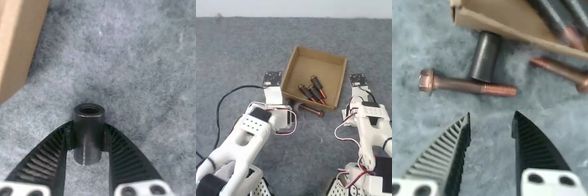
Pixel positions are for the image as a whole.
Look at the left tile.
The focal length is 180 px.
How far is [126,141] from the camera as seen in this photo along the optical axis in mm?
104

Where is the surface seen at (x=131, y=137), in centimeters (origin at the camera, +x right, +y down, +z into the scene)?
(2.2, 2.6, 12.4)

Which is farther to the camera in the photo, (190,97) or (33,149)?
(190,97)

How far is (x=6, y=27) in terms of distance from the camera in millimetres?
69

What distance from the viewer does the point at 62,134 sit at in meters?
0.107

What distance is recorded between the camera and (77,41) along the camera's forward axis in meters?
0.110

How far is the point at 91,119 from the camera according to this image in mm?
102

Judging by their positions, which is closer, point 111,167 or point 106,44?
point 111,167

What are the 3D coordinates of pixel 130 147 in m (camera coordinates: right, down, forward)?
(0.018, 0.027, 0.099)

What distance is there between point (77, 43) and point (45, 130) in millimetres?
59

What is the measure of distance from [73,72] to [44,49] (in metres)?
0.021

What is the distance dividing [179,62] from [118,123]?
54mm

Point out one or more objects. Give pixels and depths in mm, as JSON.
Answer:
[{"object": "held sleeve", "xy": [87, 143], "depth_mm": 108}]

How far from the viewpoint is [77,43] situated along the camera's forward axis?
0.360 feet

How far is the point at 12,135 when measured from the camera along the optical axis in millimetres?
123

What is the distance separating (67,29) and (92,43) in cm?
1.6

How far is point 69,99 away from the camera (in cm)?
11.8
